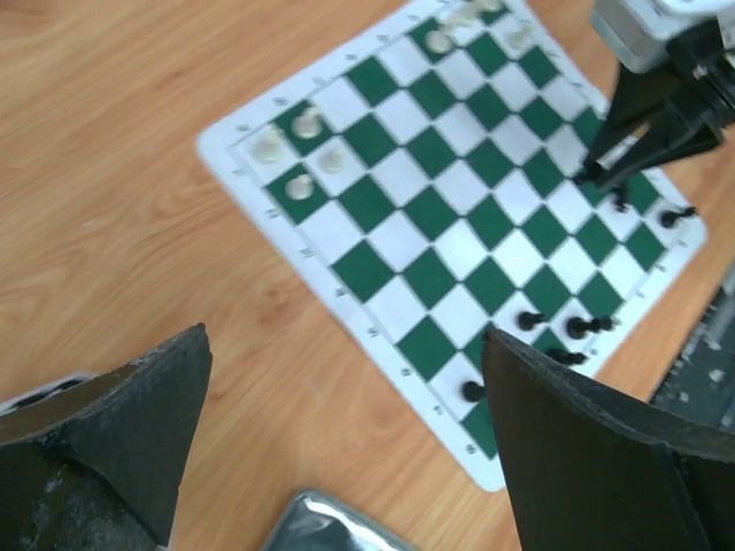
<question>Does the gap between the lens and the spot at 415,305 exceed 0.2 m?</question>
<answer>Yep</answer>
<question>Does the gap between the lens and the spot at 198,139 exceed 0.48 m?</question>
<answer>Nope</answer>
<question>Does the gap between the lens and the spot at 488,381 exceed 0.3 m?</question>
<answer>Nope</answer>
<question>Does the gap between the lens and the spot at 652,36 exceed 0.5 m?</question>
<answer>Nope</answer>
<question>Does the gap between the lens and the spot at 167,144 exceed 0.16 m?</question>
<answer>Yep</answer>
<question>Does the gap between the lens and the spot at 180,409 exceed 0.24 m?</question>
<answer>Nope</answer>
